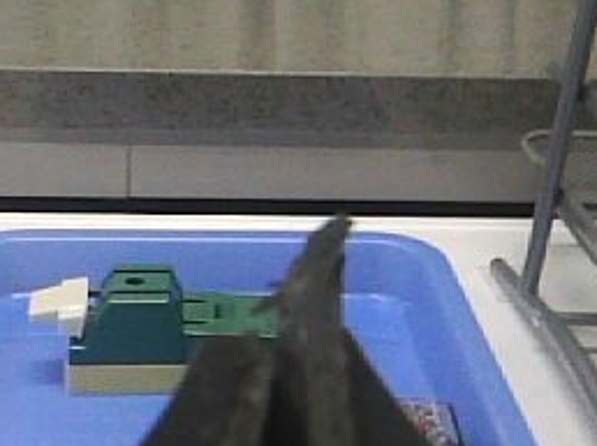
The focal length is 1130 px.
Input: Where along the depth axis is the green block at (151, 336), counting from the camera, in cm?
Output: That's 51.5 centimetres.
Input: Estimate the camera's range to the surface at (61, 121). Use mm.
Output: That's 710 millimetres.
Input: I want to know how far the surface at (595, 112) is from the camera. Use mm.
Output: Depth: 535 millimetres.
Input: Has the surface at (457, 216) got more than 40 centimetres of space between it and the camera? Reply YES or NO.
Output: YES.
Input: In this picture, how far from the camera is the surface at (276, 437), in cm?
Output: Its depth is about 10.8 centimetres.
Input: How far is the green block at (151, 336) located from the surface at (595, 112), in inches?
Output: Just about 9.1 inches.
